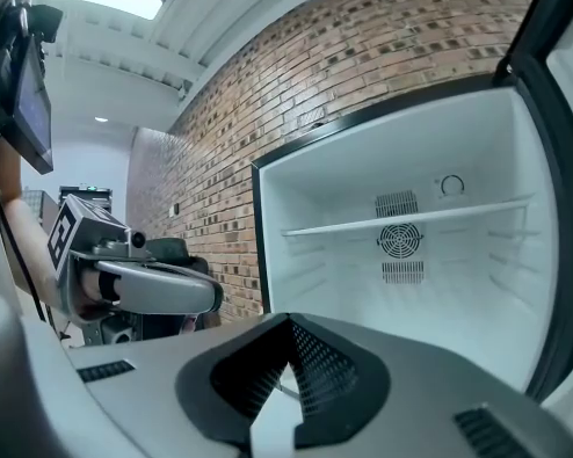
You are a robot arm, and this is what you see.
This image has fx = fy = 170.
The photo places the spot at pixel column 386, row 152 at a depth of 24.0 cm.
The z-distance from the camera to the spot at pixel column 169, row 204 is 153.0 cm.
The estimated depth of the spot at pixel column 295, row 244 from the camera is 34.7 cm.
In terms of distance to the camera, between the spot at pixel column 391, row 139 and the spot at pixel column 252, row 231 the larger belongs to the spot at pixel column 252, row 231.
Between the spot at pixel column 188, row 289 and the spot at pixel column 173, row 175, the one lying at greater depth is the spot at pixel column 173, row 175.
The distance of the spot at pixel column 169, row 204 from the spot at pixel column 386, row 152 is about 184.1 cm.
The distance of the spot at pixel column 391, row 139 from the spot at pixel column 188, row 289 is about 28.9 cm.
